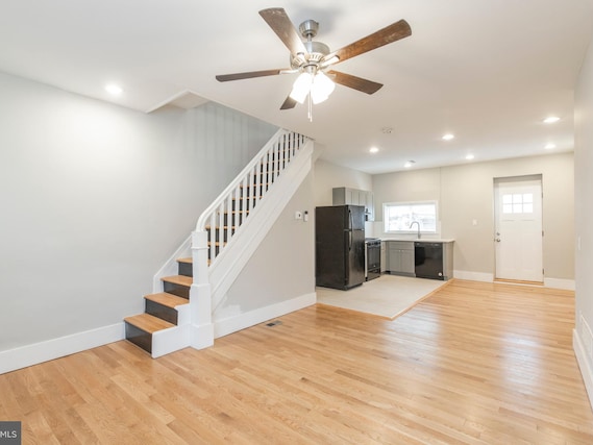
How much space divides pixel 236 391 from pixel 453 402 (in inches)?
60.6

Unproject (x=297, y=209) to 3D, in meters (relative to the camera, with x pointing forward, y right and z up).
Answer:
(4.45, 0.01, 0.18)

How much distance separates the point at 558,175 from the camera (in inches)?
231

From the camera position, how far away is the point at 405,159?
631 centimetres

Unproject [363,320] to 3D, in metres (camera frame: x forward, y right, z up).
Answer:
(3.94, 0.84, -1.25)

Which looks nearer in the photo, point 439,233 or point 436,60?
point 436,60

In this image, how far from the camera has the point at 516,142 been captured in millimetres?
5041

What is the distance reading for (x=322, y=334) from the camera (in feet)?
11.3

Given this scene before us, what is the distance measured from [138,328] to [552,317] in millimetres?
5023

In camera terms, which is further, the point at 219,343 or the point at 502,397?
the point at 219,343

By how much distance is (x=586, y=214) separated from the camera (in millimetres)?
2430

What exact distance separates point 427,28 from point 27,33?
270cm

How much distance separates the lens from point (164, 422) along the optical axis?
1898 millimetres

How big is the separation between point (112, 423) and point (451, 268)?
6796 mm

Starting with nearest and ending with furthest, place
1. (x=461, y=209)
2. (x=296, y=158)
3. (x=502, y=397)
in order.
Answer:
1. (x=502, y=397)
2. (x=296, y=158)
3. (x=461, y=209)

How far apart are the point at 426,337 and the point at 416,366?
78 cm

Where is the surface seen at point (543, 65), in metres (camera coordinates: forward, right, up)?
(2.61, 2.02, 1.29)

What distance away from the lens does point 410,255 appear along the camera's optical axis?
275 inches

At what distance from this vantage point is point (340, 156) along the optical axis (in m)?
5.99

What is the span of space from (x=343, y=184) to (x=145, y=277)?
4684mm

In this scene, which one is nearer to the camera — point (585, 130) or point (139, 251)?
point (585, 130)

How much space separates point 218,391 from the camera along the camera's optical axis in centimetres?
226

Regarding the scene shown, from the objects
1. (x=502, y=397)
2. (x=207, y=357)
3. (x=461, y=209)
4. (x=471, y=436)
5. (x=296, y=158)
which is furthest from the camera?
(x=461, y=209)
